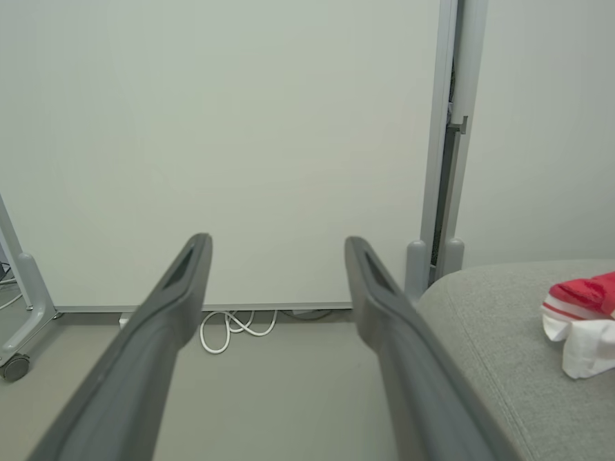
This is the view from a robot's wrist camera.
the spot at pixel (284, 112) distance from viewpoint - 656 mm.
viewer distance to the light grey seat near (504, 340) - 341 mm.
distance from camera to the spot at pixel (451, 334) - 386 mm.
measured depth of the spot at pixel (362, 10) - 585 mm.
